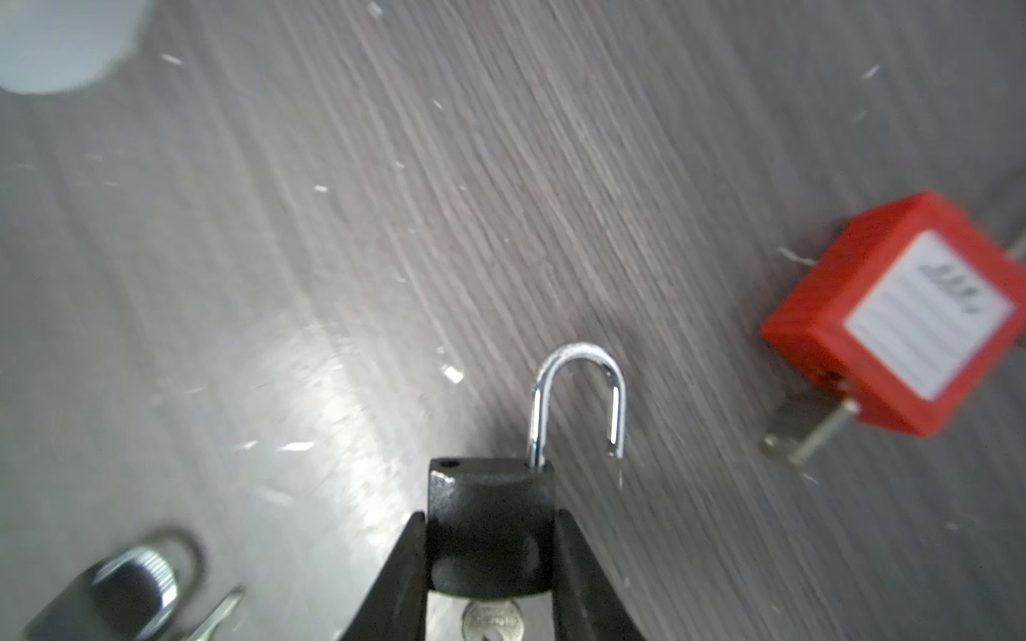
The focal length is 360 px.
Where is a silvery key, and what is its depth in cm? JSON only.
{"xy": [491, 622], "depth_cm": 8.5}
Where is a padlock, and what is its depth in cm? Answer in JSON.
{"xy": [489, 493], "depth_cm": 8.5}
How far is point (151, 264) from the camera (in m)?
0.125
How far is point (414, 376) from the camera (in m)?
0.118
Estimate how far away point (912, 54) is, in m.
0.109
